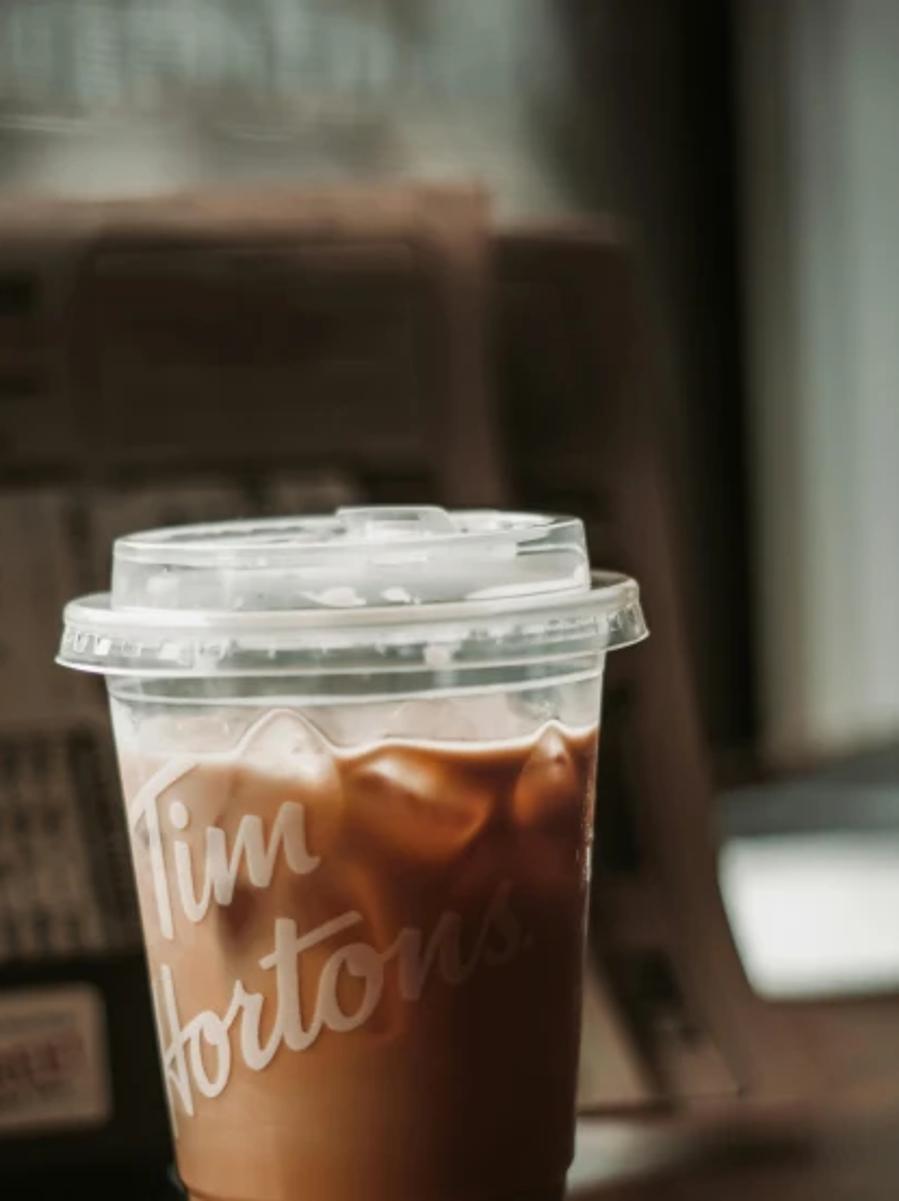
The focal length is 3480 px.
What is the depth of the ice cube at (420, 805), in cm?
54.9
